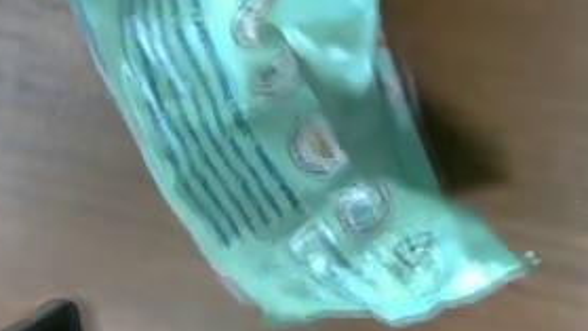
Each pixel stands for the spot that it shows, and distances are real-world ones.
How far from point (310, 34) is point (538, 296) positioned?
10.7 cm

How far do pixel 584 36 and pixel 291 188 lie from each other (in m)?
0.07

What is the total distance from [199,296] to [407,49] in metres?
0.13

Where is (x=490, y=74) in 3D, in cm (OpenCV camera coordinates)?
(4.2, -1.9, 14.3)

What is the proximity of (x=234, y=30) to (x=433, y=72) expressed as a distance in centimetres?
5.1

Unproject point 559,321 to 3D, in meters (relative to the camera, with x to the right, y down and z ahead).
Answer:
(0.074, 0.044, 0.190)

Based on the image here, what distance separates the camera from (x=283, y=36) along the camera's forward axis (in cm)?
12.1

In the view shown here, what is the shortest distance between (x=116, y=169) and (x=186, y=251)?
3.6 centimetres

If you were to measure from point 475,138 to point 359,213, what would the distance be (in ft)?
0.13

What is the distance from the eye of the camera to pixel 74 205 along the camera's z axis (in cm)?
23.3

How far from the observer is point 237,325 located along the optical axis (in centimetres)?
24.9

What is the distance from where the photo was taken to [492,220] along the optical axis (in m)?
0.17

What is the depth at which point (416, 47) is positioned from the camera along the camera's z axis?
0.14m

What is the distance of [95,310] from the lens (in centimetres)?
27.7

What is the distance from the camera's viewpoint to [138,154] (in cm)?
20.4

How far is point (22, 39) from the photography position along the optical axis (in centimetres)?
18.8

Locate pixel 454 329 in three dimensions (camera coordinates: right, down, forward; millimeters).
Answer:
(49, 49, 208)

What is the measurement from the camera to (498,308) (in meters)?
0.20
